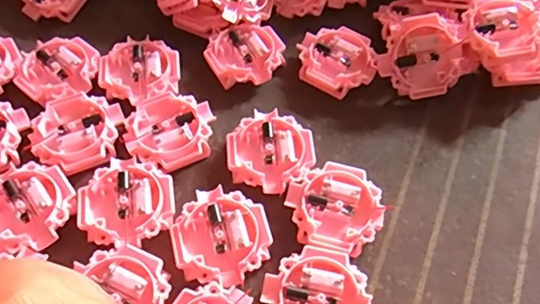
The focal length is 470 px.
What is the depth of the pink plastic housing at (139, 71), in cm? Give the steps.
Opposite edges: (98, 72), (180, 72)
Physical size: about 5.6 cm
Apparent size = 180 - 98 = 82 px
Depth = focal length * physical size / apparent size = 470 * 5.6 / 82 = 32.1 cm
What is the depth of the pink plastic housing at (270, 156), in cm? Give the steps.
Opposite edges: (226, 151), (315, 151)
Physical size: about 5.5 cm
Apparent size = 315 - 226 = 89 px
Depth = focal length * physical size / apparent size = 470 * 5.5 / 89 = 29.0 cm
